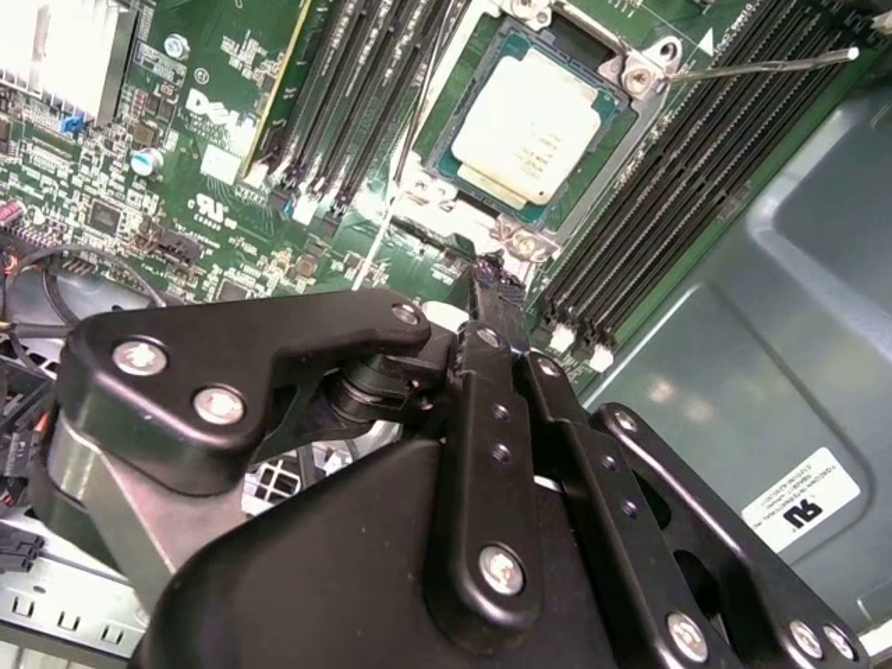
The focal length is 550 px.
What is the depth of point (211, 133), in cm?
20.7
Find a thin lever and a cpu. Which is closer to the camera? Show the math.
Thin lever: at (781, 66), depth ≈ 14.0 cm
Cpu: at (530, 128), depth ≈ 19.4 cm
Compare the depths: 14.0 < 19.4
Closer: thin lever
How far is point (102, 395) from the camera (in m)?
0.064
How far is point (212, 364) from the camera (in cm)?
7.5
